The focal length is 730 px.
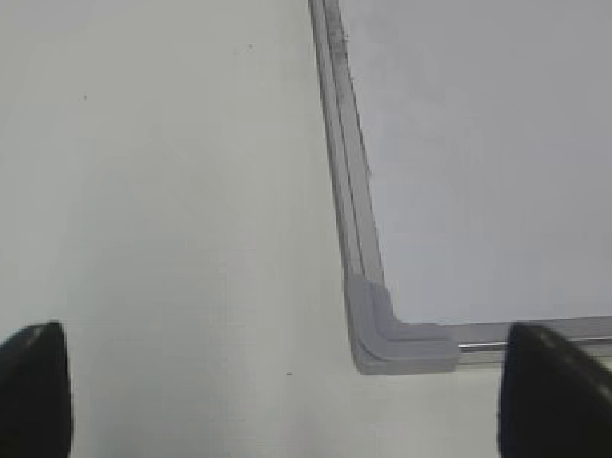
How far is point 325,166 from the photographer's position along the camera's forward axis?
1.435 ft

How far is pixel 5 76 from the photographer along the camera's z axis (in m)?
0.478

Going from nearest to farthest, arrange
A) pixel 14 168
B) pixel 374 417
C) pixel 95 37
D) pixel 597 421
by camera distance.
pixel 597 421 < pixel 374 417 < pixel 14 168 < pixel 95 37

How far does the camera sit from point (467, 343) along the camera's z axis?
0.367 metres

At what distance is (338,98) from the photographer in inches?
18.13

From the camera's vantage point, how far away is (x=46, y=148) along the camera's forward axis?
1.453 feet

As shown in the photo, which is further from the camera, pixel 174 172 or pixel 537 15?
pixel 537 15

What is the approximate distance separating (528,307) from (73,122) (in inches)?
11.47

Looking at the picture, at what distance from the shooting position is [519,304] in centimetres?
38.1

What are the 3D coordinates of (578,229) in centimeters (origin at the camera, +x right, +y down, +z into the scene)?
(14.6, -0.1, 40.7)

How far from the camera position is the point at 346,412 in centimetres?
35.5

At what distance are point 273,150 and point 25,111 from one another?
0.165m

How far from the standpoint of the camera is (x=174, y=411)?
1.158ft

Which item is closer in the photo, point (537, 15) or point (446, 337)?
point (446, 337)

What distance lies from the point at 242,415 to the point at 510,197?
0.192 metres

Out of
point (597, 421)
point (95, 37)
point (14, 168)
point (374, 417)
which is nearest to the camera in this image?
point (597, 421)

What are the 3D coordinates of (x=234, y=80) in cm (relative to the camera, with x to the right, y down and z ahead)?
(-4.7, -9.9, 47.8)

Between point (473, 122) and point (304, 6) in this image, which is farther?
point (304, 6)

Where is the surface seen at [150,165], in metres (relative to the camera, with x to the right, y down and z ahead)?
(-0.095, -0.039, 0.437)

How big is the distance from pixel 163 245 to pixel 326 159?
112 mm

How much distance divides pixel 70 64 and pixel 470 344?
1.038 ft

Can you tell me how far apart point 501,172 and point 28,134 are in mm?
290

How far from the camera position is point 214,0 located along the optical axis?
1.716 ft
